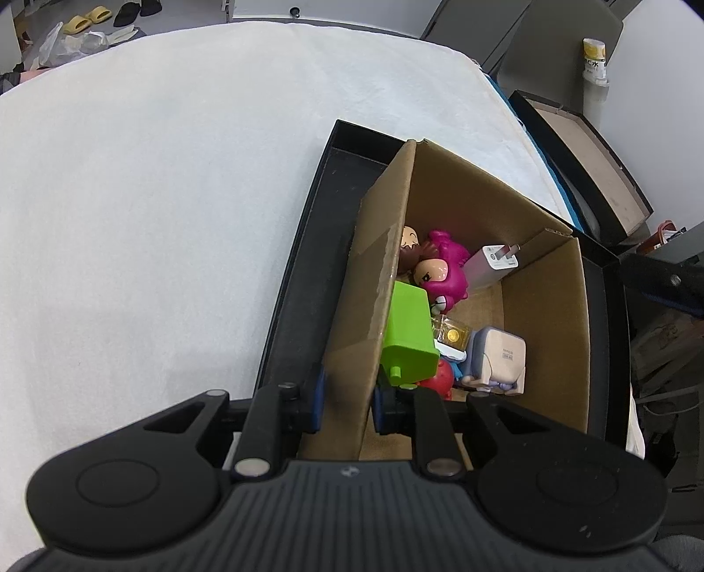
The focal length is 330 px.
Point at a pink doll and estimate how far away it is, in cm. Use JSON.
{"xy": [442, 270], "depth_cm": 20.5}
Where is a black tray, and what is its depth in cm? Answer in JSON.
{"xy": [325, 207], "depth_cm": 24.1}
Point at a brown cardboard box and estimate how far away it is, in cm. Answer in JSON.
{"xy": [550, 317], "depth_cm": 19.7}
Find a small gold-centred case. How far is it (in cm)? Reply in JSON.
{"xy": [453, 332], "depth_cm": 20.1}
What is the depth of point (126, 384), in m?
0.16
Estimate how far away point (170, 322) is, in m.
0.18
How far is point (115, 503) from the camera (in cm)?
3.9
